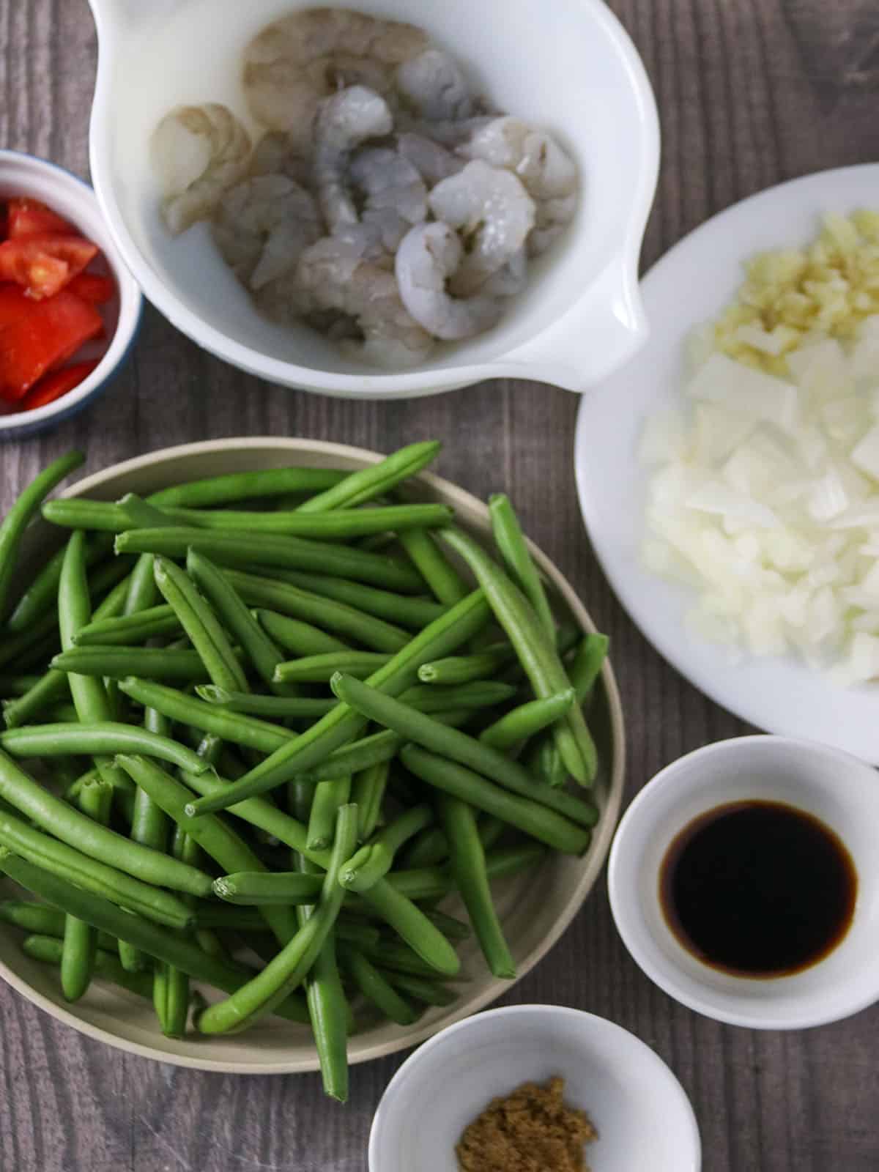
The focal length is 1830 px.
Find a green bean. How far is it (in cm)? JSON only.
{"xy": [271, 554], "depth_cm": 57.6}
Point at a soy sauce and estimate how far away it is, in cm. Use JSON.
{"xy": [759, 890], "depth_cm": 60.7}
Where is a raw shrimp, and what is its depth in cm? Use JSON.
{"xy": [320, 62], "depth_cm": 59.5}
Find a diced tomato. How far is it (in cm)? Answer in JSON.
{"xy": [56, 384], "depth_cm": 61.3}
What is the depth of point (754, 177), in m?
0.645
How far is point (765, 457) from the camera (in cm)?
61.7
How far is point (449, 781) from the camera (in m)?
0.565
